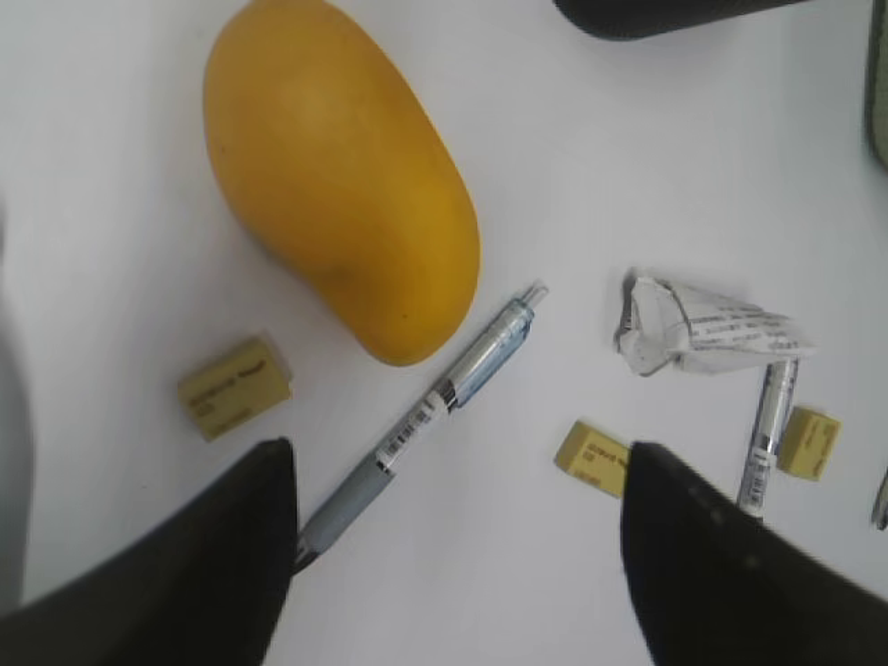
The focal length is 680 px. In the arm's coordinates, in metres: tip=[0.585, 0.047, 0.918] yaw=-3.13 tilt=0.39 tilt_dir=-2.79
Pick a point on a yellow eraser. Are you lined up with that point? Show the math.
Yellow eraser: pixel (244, 382)
Where the gripper would land: (311, 317)
Offset right in the image ≈ -0.025 m
Offset up in the image ≈ -0.019 m
Image right, in the arm's axes = (cos(yaw), sin(yaw)) = (cos(-3.13), sin(-3.13)) = (-1.000, -0.012)
Image up, in the arm's axes = (-sin(yaw), cos(yaw)) = (0.012, -1.000)
Move = offset right · image right + offset up · image up = -0.025 · (-1.000, -0.012) + (-0.019) · (0.012, -1.000) = (0.025, 0.019) m
New position = tip + move = (0.585, 0.047) + (0.025, 0.019) = (0.610, 0.066) m
Distance to move = √(0.025² + 0.019²) = 0.031 m
Lined up (within 0.02 m)? 0.031 ≥ 0.02, so no
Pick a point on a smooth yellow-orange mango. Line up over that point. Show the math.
Smooth yellow-orange mango: pixel (335, 167)
Where the gripper would land: (311, 317)
Offset right in the image ≈ 0.001 m
Offset up in the image ≈ 0.055 m
Image right, in the arm's axes = (cos(yaw), sin(yaw)) = (cos(-3.13), sin(-3.13)) = (-1.000, -0.012)
Image up, in the arm's axes = (-sin(yaw), cos(yaw)) = (0.012, -1.000)
Move = offset right · image right + offset up · image up = 0.001 · (-1.000, -0.012) + 0.055 · (0.012, -1.000) = (0.000, -0.055) m
New position = tip + move = (0.585, 0.047) + (0.000, -0.055) = (0.585, -0.008) m
Distance to move = √(0.000² + (-0.055)²) = 0.055 m
Already lined up (within 0.02 m)? 0.055 ≥ 0.02, so no
